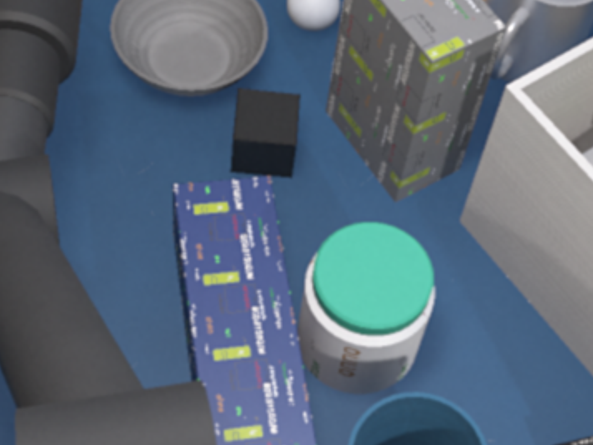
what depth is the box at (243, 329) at Approximately 861 millimeters
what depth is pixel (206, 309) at Approximately 866 millimeters
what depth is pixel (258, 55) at Approximately 1016 millimeters
